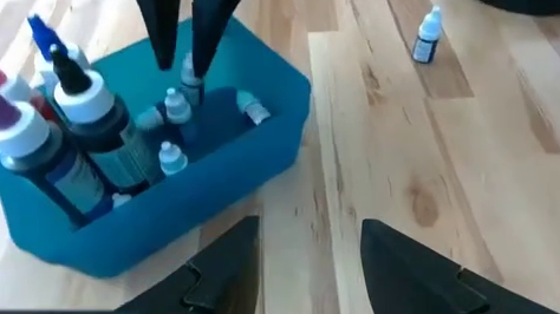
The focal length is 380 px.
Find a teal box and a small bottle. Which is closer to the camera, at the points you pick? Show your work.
Teal box: at (241, 154), depth ≈ 23.5 cm
Small bottle: at (425, 45), depth ≈ 32.7 cm
Compare the depths: 23.5 < 32.7
Answer: teal box
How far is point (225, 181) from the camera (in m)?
0.24
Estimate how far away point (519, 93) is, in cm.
31.4
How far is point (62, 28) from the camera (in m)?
0.41
